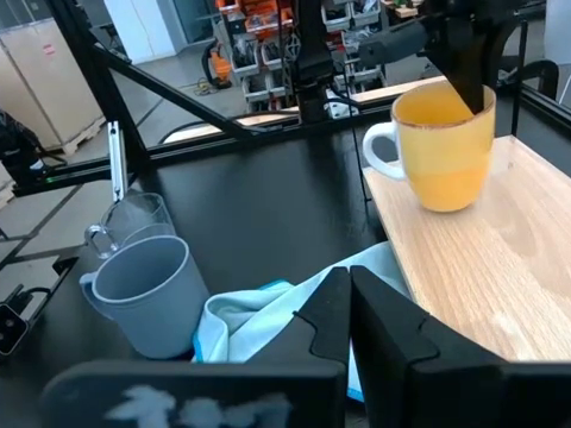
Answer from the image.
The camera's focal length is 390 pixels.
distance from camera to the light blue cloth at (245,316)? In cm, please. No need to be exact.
Relative to the camera, the light blue cloth at (245,316) sits at a depth of 36cm.

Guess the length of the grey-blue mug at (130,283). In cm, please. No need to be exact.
The longest side of the grey-blue mug at (130,283) is approximately 11cm.

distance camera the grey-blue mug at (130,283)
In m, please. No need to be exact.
The depth of the grey-blue mug at (130,283) is 0.37m.

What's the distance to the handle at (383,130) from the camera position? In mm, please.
Measured from the camera, the handle at (383,130) is 377mm away.

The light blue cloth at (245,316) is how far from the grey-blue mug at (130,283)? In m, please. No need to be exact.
A straight line from the grey-blue mug at (130,283) to the light blue cloth at (245,316) would be 0.12m long.

